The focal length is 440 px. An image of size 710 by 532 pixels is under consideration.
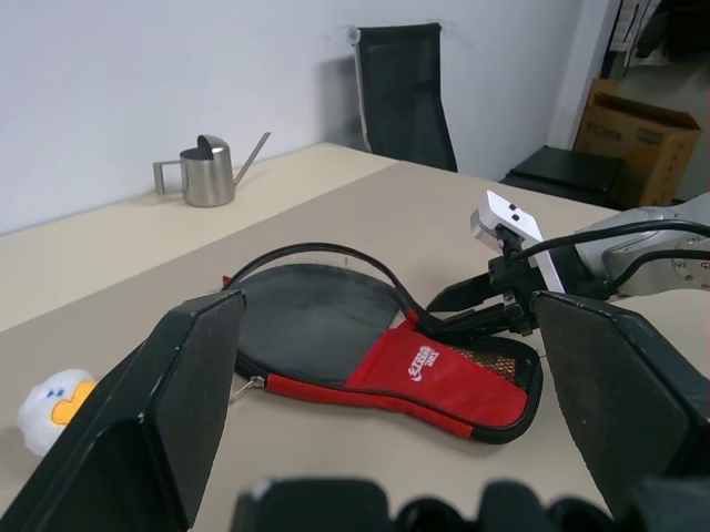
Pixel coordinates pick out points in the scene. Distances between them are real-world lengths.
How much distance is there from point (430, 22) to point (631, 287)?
1013mm

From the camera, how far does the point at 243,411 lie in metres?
0.307

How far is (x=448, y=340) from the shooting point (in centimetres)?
36.9

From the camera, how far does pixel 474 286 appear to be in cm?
39.0

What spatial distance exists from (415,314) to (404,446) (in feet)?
0.433

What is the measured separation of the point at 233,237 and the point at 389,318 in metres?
0.249

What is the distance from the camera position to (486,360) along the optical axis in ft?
1.121

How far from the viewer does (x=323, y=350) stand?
1.146ft

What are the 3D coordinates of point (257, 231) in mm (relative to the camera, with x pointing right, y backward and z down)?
(-123, -560, -51)

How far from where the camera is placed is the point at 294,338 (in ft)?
1.187

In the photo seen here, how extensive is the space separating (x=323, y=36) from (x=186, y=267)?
0.605 meters

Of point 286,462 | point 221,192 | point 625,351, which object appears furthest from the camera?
point 221,192

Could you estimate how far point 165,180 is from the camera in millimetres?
649

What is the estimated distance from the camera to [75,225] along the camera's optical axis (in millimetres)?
566

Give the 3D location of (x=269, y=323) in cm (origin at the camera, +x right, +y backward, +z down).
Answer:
(-7.4, -37.8, 4.5)

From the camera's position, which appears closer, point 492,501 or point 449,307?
point 492,501

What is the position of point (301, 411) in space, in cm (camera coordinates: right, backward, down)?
(-3.7, -30.9, 10.0)

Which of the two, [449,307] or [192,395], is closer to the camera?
[192,395]

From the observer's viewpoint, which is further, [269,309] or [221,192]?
[221,192]

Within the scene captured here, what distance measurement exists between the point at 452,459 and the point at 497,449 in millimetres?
33

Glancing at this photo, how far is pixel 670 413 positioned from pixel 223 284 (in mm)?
413

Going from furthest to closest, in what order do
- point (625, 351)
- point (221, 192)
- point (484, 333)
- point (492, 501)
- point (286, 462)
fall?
1. point (221, 192)
2. point (484, 333)
3. point (286, 462)
4. point (625, 351)
5. point (492, 501)

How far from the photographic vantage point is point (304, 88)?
2.810 feet
